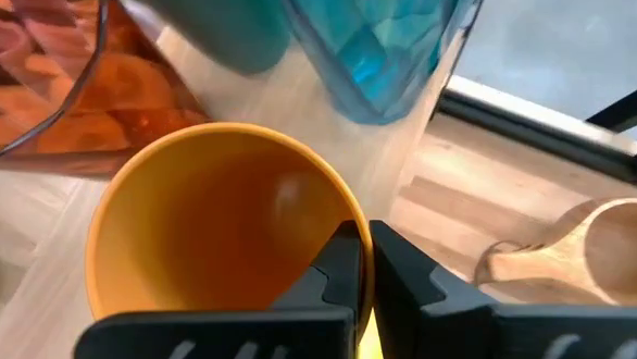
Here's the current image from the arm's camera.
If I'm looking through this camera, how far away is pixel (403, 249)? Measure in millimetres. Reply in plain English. The estimated depth of pixel (403, 249) from the camera is 83 mm.
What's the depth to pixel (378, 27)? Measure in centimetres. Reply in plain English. Seen from the camera, pixel (378, 27) lies at a depth of 11.9 cm.
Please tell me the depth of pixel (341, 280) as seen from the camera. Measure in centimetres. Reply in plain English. The range from the camera to pixel (341, 280) is 6.8 cm.
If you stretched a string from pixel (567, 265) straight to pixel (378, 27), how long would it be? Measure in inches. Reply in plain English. The distance separating pixel (567, 265) and pixel (378, 27) is roughly 9.9 in.
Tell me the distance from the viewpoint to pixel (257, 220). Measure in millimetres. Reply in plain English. From where the picture was taken, pixel (257, 220) is about 154 mm away.
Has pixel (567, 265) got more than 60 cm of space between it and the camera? no
